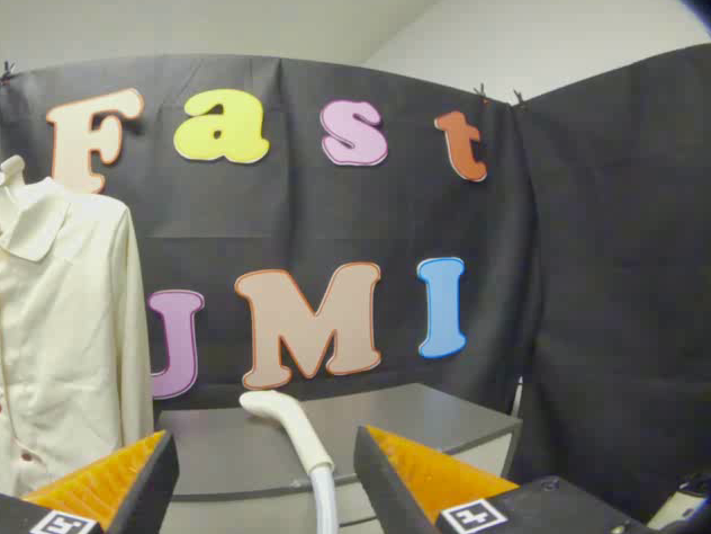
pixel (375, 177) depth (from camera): 36 inches
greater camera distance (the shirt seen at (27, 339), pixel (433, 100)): Pixel (433, 100)
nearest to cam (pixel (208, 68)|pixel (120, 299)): Pixel (120, 299)
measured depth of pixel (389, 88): 39 inches
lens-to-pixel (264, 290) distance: 30 inches
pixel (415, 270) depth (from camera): 36 inches
